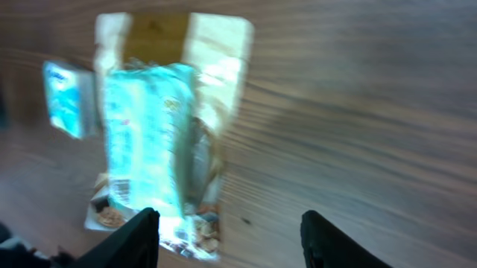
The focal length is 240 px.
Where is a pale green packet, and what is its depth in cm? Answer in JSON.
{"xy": [150, 97], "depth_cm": 17.9}
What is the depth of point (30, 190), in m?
0.444
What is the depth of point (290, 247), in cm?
20.7
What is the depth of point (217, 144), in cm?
21.2
